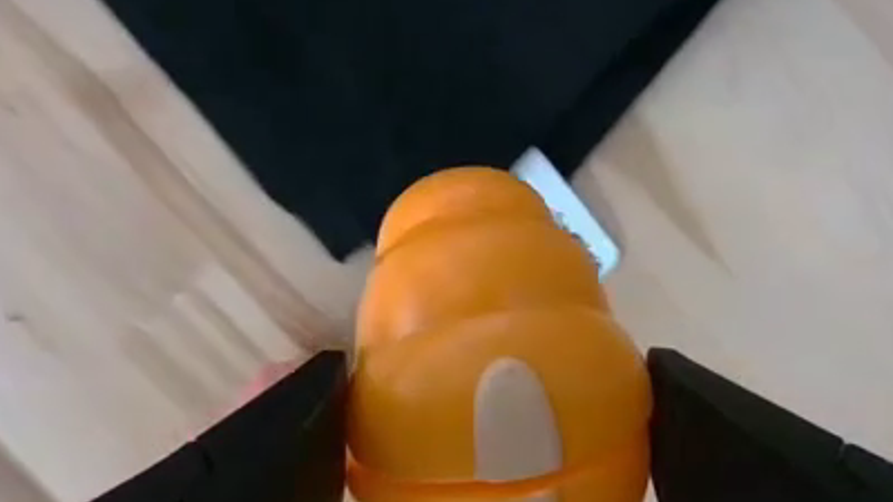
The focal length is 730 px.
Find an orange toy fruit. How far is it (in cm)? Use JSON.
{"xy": [498, 402], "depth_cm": 8.6}
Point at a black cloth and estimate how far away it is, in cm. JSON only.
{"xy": [409, 12], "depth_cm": 19.8}
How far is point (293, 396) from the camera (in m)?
0.09
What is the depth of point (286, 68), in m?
0.20
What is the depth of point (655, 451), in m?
0.10
